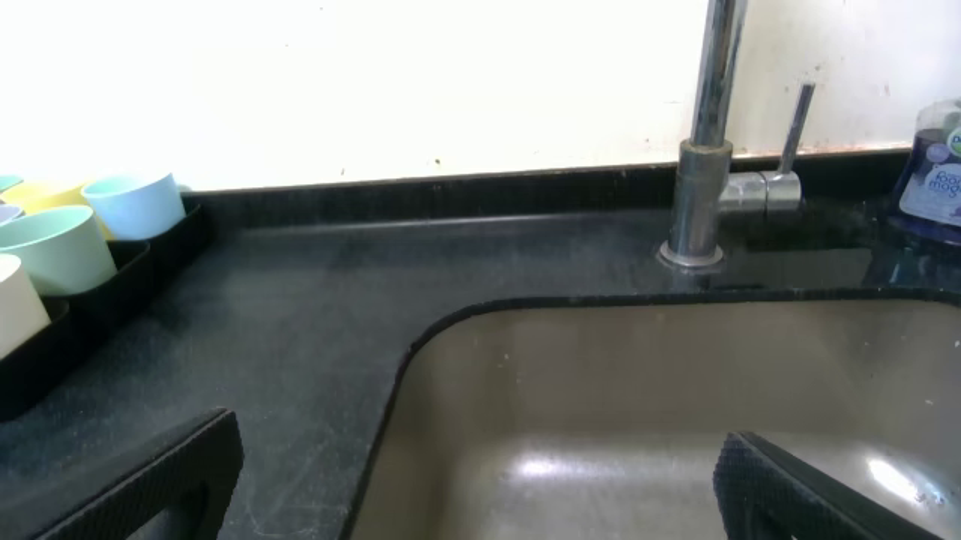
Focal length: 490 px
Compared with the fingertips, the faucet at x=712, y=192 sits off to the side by 7 inches right.
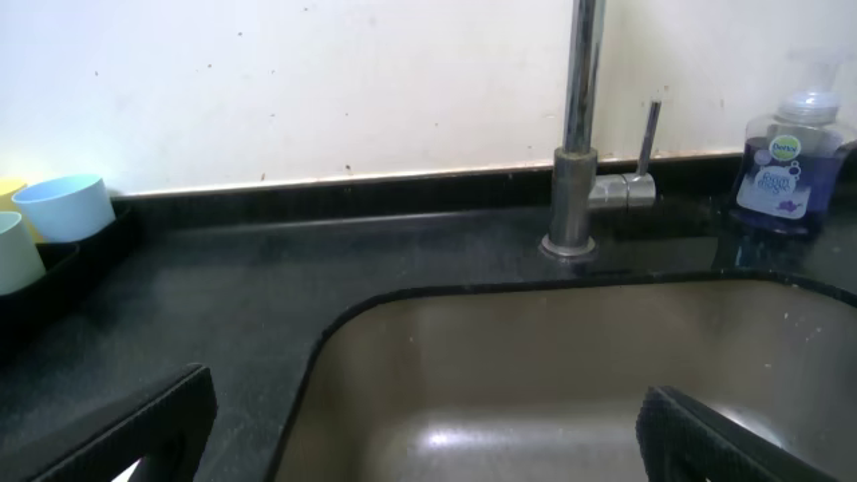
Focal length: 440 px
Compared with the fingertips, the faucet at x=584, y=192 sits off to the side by 5 inches right.
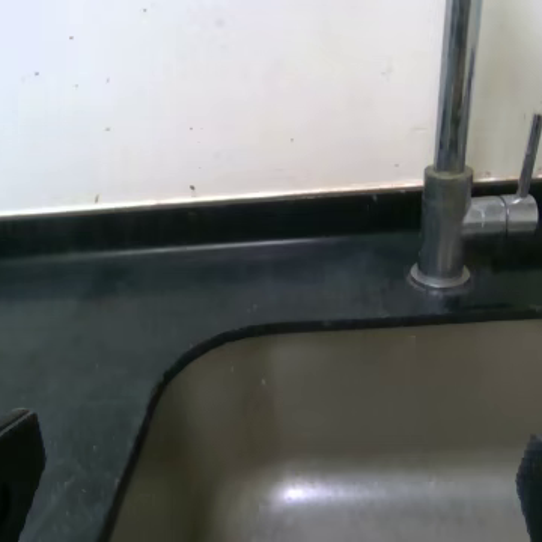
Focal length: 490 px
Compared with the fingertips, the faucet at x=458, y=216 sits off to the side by 5 inches right.
